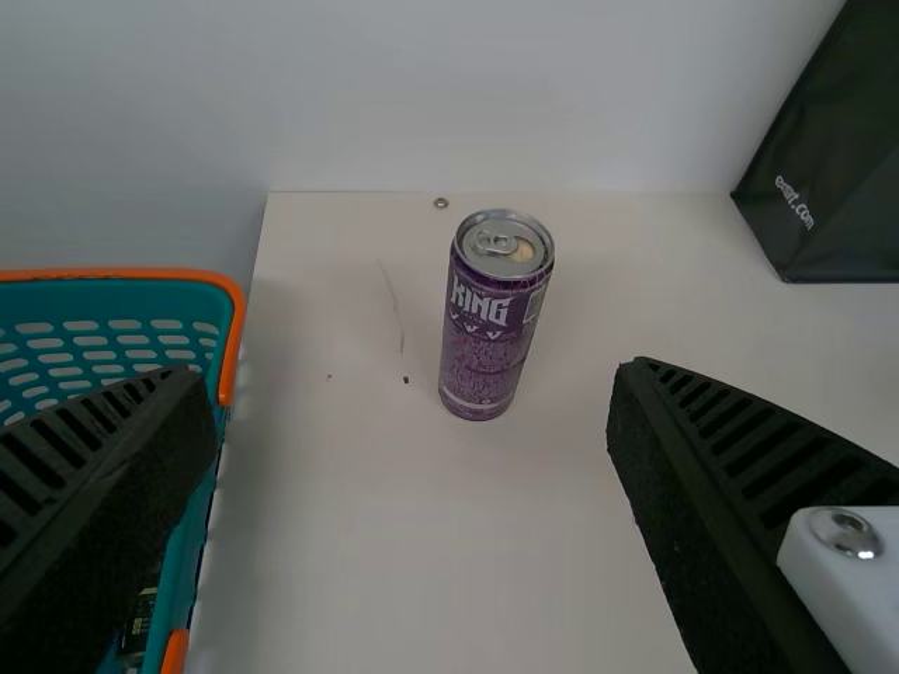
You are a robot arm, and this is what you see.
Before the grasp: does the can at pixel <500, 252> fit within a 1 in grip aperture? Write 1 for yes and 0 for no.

0

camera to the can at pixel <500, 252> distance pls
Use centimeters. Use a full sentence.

The z-distance from the camera to the can at pixel <500, 252> is 29 cm.

